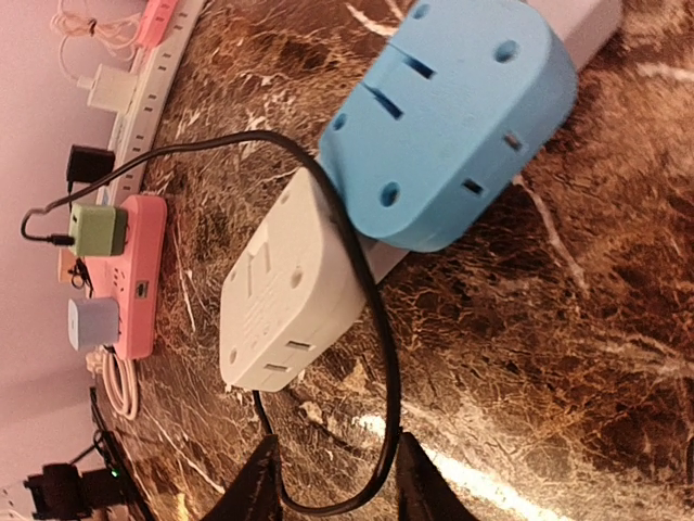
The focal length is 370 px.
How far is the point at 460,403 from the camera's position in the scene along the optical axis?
0.398 feet

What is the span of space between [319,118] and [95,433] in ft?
2.537

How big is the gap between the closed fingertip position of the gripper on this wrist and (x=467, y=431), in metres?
0.054

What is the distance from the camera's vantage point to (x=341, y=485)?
157 millimetres

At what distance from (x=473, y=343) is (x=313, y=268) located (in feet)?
0.220

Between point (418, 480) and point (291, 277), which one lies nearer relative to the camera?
point (418, 480)

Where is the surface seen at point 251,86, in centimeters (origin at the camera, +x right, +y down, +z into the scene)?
(-5.4, -11.0, 21.4)

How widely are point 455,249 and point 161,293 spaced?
0.858 feet

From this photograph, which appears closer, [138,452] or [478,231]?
[478,231]

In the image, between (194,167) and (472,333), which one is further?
(194,167)

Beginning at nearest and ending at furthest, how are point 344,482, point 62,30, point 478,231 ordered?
1. point 478,231
2. point 344,482
3. point 62,30

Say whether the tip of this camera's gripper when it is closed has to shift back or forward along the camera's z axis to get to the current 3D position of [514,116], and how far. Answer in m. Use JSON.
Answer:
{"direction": "back", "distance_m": 0.033}

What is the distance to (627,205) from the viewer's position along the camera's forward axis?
86mm

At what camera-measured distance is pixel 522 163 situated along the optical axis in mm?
71

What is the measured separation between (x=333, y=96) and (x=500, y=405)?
150 millimetres

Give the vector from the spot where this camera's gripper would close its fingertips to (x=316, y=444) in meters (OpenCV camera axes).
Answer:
(-0.011, 0.039, 0.075)

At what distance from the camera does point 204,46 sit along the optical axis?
0.269m

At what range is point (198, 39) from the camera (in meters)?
0.278

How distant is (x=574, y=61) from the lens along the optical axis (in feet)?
0.275

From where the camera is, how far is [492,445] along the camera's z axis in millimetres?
111

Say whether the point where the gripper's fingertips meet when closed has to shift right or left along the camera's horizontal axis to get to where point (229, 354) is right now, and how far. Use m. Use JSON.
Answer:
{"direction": "left", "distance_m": 0.036}

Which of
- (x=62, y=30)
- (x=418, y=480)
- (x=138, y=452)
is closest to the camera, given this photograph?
(x=418, y=480)

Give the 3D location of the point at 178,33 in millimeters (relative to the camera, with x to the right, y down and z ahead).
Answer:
(-147, -211, 278)

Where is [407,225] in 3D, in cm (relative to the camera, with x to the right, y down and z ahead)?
(1.4, -0.7, 7.5)

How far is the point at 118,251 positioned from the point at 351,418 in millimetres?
238

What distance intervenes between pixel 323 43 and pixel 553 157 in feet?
0.429

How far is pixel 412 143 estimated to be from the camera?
7.7cm
